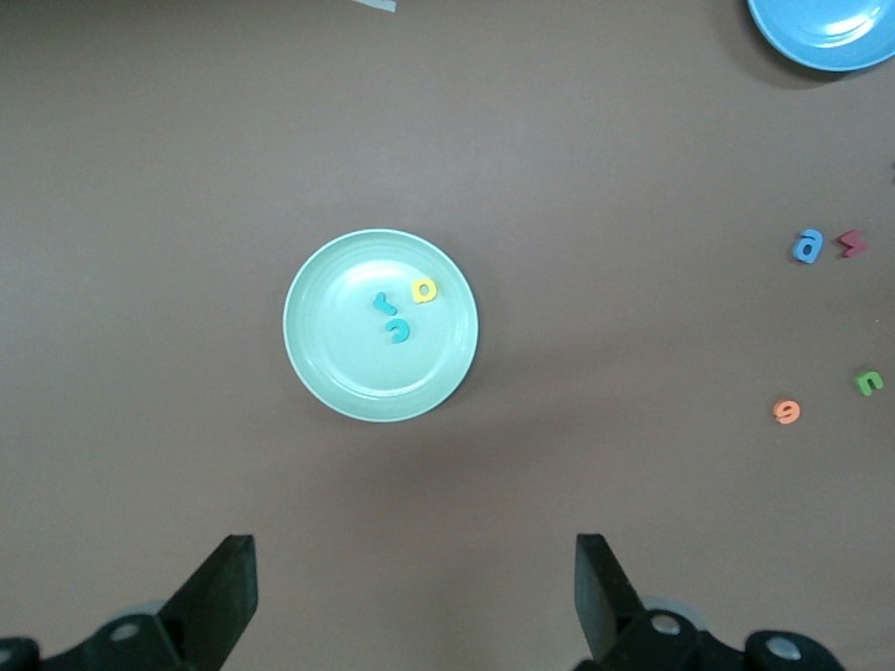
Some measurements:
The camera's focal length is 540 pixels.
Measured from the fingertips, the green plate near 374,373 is 416 millimetres away.
